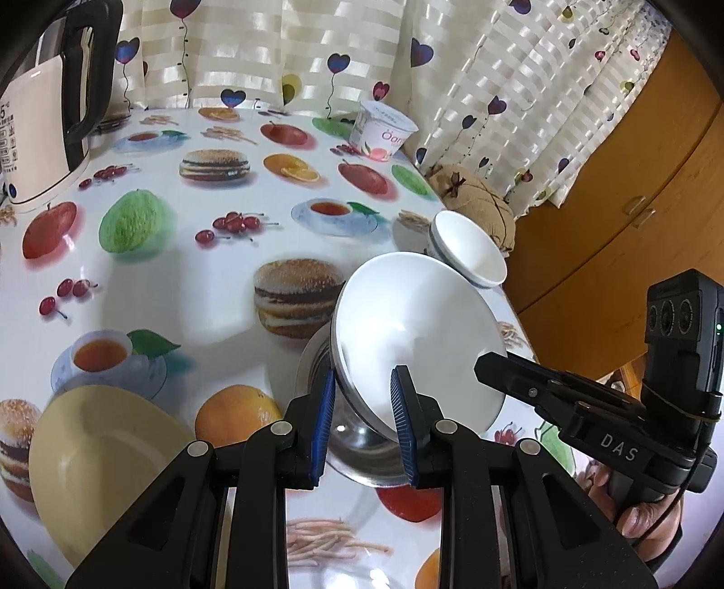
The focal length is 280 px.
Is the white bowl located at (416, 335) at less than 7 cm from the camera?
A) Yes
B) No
B
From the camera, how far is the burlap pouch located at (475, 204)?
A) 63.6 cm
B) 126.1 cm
A
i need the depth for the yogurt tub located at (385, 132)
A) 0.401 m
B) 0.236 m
A
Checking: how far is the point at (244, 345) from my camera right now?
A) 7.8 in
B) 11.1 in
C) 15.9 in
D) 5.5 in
A
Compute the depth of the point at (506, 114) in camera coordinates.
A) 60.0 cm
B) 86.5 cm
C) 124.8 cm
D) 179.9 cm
A
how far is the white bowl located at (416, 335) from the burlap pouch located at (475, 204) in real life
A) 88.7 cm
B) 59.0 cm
B
